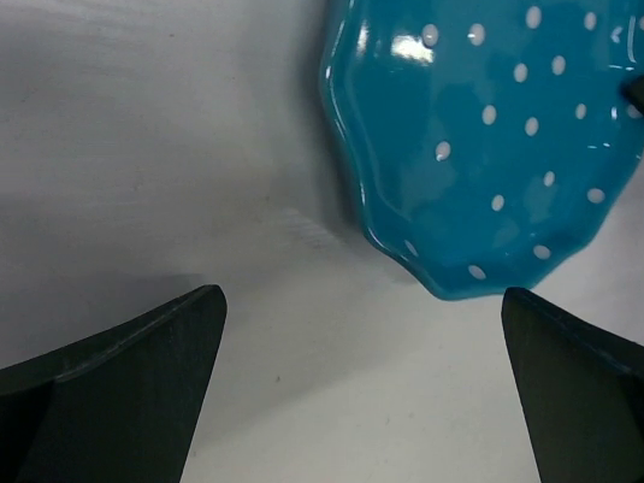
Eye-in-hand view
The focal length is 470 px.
1. Does the plate near <506, 127> appear on the right-hand side relative to the gripper?
Options: No | Yes
Yes
2. What's the approach distance from the fingertips to the plate near <506, 127>?
Options: 0.210m | 0.331m | 0.134m | 0.085m
0.085m
